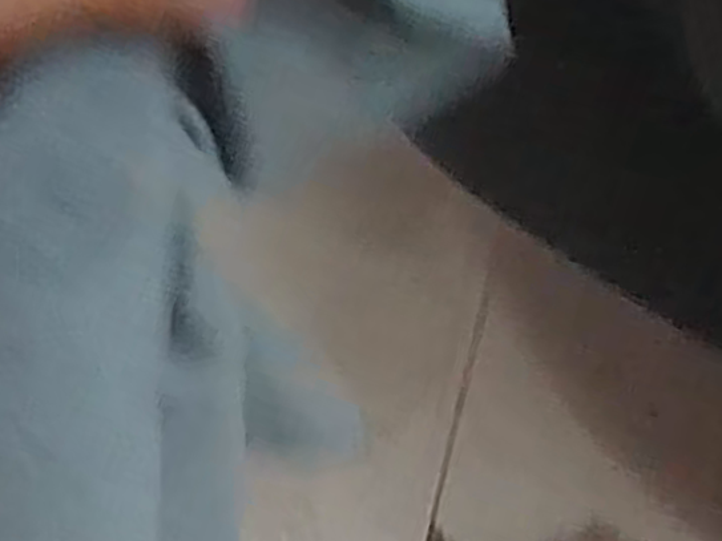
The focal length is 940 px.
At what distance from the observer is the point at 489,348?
787mm

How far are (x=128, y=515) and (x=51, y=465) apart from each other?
18 millimetres

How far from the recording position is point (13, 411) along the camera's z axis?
16.1cm

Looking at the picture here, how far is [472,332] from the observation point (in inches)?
30.91

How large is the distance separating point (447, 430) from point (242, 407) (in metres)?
0.536

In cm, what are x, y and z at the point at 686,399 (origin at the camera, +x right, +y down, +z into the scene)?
(26.6, 10.5, 78.8)

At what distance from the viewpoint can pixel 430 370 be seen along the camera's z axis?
0.760 metres

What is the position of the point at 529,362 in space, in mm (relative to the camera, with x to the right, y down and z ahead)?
(141, 76, 800)

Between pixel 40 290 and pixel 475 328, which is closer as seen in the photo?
pixel 40 290

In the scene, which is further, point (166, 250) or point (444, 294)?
point (444, 294)

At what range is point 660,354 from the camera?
0.793 m

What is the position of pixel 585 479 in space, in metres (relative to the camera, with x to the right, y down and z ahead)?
(0.170, 0.158, 0.731)

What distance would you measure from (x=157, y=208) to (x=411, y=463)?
59.3cm

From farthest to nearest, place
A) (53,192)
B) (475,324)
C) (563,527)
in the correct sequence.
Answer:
(475,324), (563,527), (53,192)

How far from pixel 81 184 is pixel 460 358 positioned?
25.10 inches

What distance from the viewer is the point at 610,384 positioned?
80.2 centimetres

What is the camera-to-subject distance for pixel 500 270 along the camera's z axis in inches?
31.36

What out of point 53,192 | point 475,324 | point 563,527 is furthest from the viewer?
point 475,324

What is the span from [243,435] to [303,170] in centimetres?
7.4

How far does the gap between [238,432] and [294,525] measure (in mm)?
494

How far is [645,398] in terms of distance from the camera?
798 millimetres

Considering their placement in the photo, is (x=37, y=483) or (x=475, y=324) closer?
(x=37, y=483)

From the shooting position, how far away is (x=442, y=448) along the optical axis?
73.4 cm
